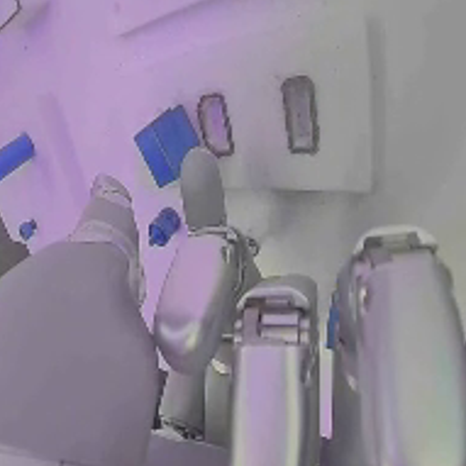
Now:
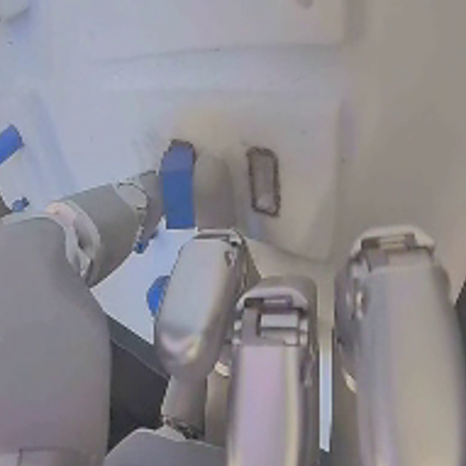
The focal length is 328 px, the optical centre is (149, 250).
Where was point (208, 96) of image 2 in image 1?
[237, 41]
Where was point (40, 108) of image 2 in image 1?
[54, 109]
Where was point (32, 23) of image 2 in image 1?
[51, 17]
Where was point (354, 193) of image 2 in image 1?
[389, 111]
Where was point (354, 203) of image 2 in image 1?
[390, 122]
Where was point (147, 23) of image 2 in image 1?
out of view
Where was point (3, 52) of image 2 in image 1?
[17, 59]
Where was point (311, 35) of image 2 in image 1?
out of view
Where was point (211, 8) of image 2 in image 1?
out of view
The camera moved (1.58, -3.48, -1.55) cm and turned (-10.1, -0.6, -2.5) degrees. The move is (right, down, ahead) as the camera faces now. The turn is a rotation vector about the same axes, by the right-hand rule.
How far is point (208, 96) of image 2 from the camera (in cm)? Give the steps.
Same point in image 1: (237, 41)
Lens distortion: too large to triangulate
Depth ≈ 11.4 cm
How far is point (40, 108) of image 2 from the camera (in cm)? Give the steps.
Same point in image 1: (54, 109)
Lens distortion: too large to triangulate
Depth ≈ 19.8 cm
